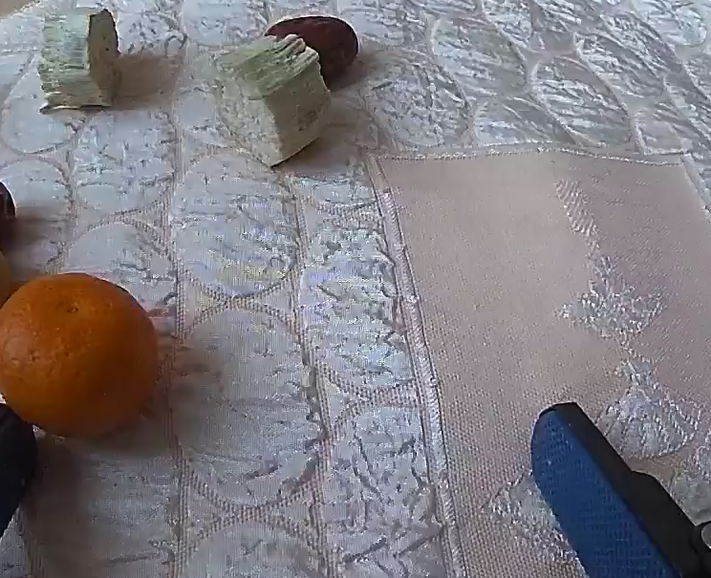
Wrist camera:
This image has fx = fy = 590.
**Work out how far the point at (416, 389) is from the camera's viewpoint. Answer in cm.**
12.1 centimetres

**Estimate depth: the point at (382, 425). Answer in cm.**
11.6 centimetres

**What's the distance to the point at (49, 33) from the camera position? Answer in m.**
0.139 metres

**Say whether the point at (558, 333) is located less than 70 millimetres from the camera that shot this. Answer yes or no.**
No

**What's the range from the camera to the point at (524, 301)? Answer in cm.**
13.5 centimetres

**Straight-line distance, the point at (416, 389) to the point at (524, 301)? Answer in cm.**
3.5 centimetres

